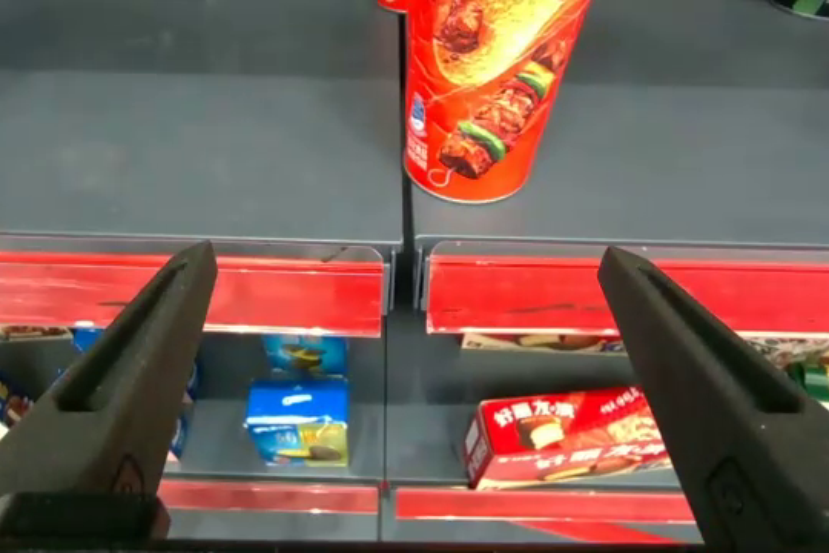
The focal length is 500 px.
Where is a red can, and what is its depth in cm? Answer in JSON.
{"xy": [488, 45], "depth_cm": 18.7}
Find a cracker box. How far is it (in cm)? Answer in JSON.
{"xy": [559, 437], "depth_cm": 44.3}
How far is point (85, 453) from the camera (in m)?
0.069
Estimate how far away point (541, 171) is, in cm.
25.6
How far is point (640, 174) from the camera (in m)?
0.254
